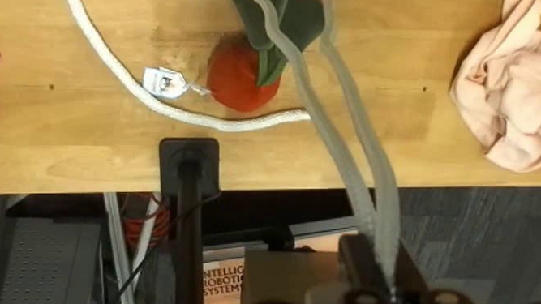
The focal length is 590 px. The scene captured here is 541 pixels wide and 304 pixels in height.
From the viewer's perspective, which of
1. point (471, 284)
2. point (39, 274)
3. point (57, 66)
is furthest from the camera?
point (471, 284)

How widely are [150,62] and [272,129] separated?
17.4 centimetres

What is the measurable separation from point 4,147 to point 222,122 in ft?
0.90

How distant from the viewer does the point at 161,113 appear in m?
0.74

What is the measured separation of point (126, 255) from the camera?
74.03 inches

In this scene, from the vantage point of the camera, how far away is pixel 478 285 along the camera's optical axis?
7.199 feet

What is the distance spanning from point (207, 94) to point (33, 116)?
8.31 inches

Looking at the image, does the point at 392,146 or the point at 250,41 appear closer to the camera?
the point at 250,41

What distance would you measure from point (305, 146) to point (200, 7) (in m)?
0.23

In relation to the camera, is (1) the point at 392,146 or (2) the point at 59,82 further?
(1) the point at 392,146

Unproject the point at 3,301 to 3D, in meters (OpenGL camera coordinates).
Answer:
(-0.661, -0.372, -1.446)

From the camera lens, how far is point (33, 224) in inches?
68.35

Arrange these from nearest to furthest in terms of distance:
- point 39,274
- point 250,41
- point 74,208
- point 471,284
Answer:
point 250,41 → point 39,274 → point 74,208 → point 471,284

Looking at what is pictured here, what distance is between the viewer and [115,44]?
686 millimetres

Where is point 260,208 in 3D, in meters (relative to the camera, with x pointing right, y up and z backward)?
(-0.023, -0.136, -1.408)

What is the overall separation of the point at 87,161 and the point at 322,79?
316mm

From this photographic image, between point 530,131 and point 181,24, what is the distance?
0.42 meters

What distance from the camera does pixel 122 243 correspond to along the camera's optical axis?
1.86 m

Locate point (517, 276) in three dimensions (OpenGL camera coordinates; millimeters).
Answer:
(916, -461, -2187)

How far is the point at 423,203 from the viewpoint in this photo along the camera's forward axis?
1954mm

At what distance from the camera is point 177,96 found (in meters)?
0.73

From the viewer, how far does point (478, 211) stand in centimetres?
200.5

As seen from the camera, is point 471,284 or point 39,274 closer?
point 39,274
